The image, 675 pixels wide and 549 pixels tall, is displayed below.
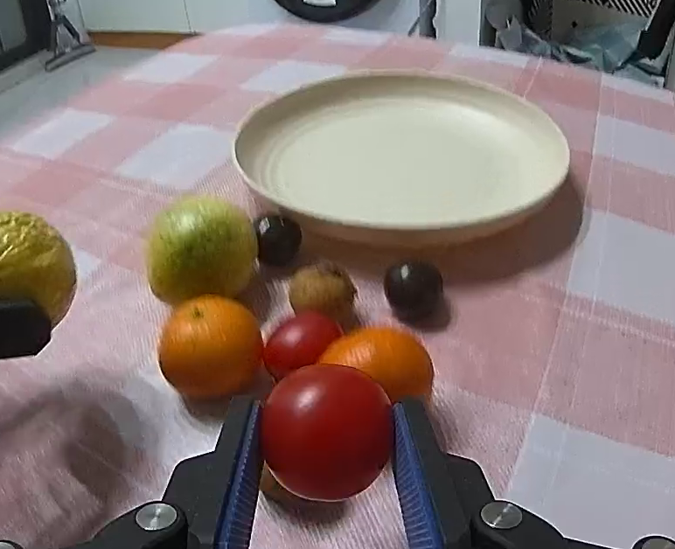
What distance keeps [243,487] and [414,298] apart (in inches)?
5.23

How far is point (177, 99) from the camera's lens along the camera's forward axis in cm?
42.7

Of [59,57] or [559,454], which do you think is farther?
[59,57]

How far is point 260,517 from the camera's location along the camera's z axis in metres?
0.157

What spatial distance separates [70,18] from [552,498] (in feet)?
8.524

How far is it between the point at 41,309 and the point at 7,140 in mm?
360

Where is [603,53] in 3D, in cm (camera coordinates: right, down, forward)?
(80.8, -66.9, 138.2)

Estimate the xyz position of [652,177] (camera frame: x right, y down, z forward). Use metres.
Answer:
(0.202, -0.063, 0.298)

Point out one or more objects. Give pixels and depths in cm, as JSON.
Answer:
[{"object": "red tomato", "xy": [327, 433], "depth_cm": 10.3}, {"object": "yellow-green fruit", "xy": [202, 246], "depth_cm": 20.6}, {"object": "empty cream plate", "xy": [401, 153], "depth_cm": 31.9}]

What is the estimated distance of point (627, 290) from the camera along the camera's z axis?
22.3 cm

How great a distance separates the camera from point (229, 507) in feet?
0.263

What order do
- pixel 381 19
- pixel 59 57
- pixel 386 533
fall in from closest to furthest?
pixel 386 533, pixel 381 19, pixel 59 57

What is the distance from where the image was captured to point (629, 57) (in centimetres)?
135.5

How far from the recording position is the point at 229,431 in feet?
0.331

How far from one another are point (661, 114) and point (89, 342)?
43.8cm

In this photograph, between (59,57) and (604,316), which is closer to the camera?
(604,316)

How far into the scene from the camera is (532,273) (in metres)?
0.237

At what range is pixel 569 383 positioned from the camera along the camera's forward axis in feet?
0.618
